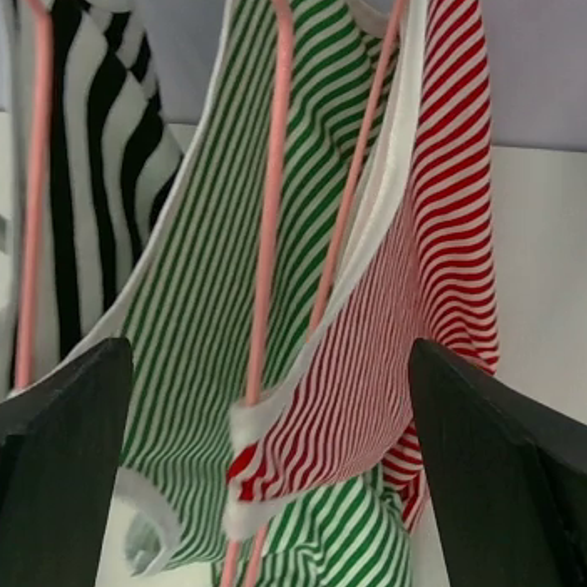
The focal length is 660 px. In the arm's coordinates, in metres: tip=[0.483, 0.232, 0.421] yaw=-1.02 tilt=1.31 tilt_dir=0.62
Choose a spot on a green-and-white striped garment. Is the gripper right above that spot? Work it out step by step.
Green-and-white striped garment: pixel (333, 567)
Spot straight below the gripper: (353, 449)
Error right in the image ≈ -0.042 m
Error up in the image ≈ -0.046 m
Image right, in the arm's axes = (cos(yaw), sin(yaw)) = (cos(-1.02), sin(-1.02)) = (0.523, -0.852)
Image up, in the arm's axes = (-sin(yaw), cos(yaw)) = (0.852, 0.523)
Move = error right × image right + error up × image up = -0.042 × (0.523, -0.852) + (-0.046) × (0.852, 0.523) = (-0.061, 0.012) m
New position = tip + move = (0.483, 0.232) + (-0.061, 0.012) = (0.422, 0.244) m
Distance to move = √((-0.061)² + 0.012²) = 0.062 m
Lined up (within 0.02 m)? 0.062 ≥ 0.02, so no
